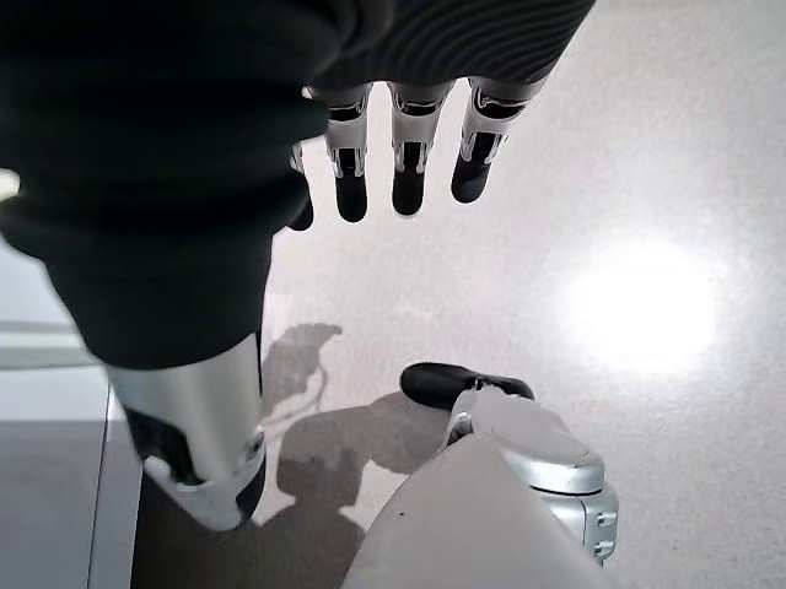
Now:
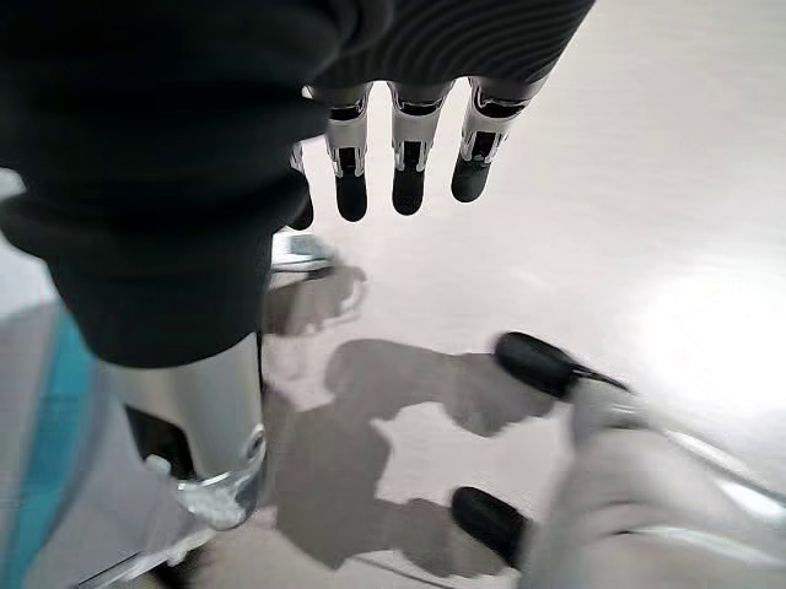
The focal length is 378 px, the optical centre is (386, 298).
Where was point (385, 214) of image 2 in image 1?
[272, 286]
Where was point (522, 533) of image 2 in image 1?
hidden
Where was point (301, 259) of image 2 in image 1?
hidden
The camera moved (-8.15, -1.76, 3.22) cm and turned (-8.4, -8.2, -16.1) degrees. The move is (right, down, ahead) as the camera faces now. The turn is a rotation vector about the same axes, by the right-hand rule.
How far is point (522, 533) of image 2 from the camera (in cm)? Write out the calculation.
Match in image 1: hidden, so can't triangulate
Depth by eye ≈ 57.4 cm
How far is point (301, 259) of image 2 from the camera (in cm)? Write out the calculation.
Match in image 1: hidden, so can't triangulate
Depth by eye ≈ 64.6 cm
